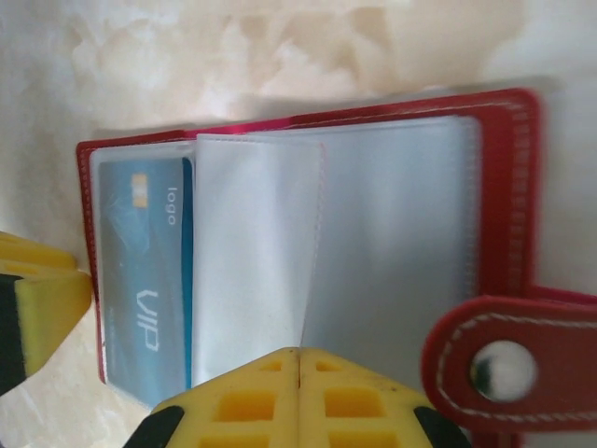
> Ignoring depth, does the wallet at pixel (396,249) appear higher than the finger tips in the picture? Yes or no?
Yes
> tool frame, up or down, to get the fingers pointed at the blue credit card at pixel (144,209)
up
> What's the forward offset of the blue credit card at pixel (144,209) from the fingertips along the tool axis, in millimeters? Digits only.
43
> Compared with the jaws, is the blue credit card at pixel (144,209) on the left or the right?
left
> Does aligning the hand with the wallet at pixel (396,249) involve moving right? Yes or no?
Yes
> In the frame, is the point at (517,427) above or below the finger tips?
Below
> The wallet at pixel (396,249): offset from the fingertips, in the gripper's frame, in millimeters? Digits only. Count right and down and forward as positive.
(23, -29, 9)
